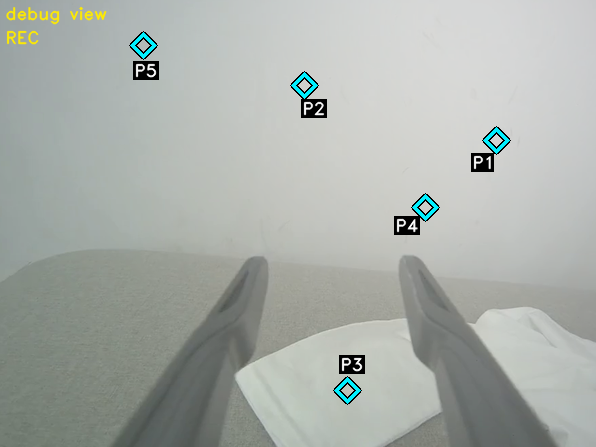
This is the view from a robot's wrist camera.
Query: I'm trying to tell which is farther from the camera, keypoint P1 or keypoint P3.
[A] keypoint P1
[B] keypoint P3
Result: A
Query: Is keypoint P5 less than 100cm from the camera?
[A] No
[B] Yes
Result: B
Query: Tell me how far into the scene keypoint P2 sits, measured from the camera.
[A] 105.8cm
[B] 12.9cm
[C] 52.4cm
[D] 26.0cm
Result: C
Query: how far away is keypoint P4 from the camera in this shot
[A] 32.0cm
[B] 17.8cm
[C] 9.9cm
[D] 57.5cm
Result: D
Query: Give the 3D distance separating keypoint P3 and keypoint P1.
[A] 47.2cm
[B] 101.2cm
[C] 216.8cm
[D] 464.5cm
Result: A
